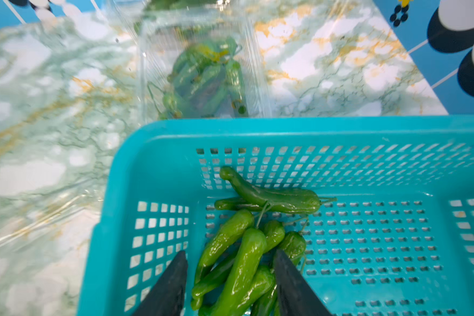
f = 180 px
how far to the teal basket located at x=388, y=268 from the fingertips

About 20.0 cm.

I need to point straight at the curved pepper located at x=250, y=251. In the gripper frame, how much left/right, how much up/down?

Right 1.8 cm, down 2.8 cm.

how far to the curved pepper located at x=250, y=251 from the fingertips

About 4.3 cm.

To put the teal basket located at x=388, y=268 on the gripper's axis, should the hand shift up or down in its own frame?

Down.

